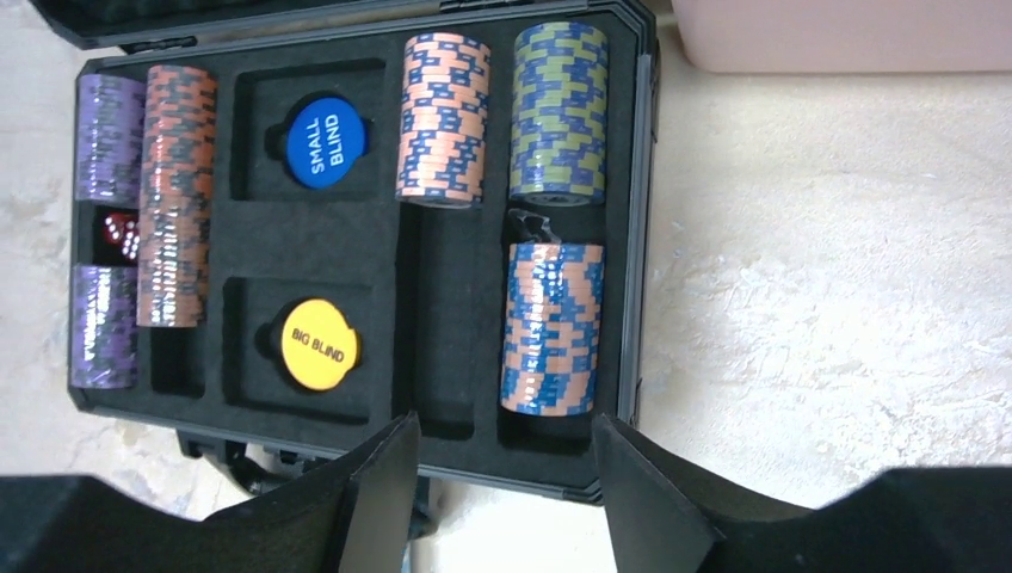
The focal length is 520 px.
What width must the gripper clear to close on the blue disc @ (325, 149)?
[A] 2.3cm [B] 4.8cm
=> B
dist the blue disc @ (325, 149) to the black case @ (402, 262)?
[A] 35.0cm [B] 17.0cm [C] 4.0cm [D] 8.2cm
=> D
